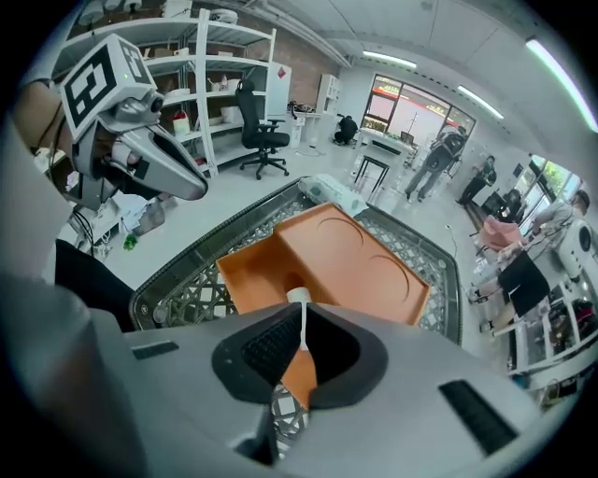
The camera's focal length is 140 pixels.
From this vantage point, how far off is the point at (242, 112)?
A. 1.179 m
B. 1.945 m
C. 0.714 m

A. 1.179 m

Report the depth value at the point at (381, 176).
A. 1.047 m
B. 1.761 m

B. 1.761 m

Could you estimate how much farther the point at (219, 129) is from the camera than the point at (336, 245)?
A. 0.754 m
B. 0.509 m
C. 1.117 m

C. 1.117 m

depth check: the point at (349, 198) vs the point at (254, 194), which is farther
A. the point at (349, 198)
B. the point at (254, 194)

B. the point at (254, 194)

Find the real distance, not the image one, between the point at (349, 198) and the point at (336, 245).
A. 0.089 m
B. 0.179 m
C. 0.126 m

B. 0.179 m

is the camera less than 0.8 m away from the point at (329, 186)
A. Yes
B. No

A. Yes

need distance the point at (219, 129) to the point at (254, 194)
A. 0.442 m
B. 0.663 m
C. 0.995 m

C. 0.995 m

